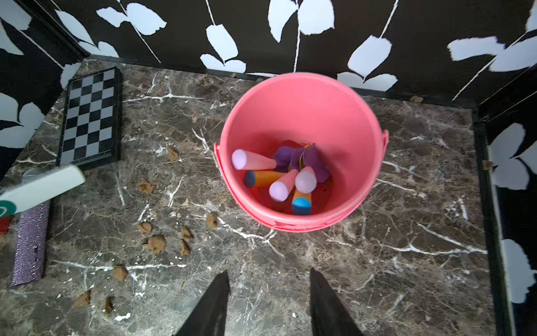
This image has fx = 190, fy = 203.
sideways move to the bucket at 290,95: Right by 36 mm
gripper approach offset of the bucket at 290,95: 254 mm
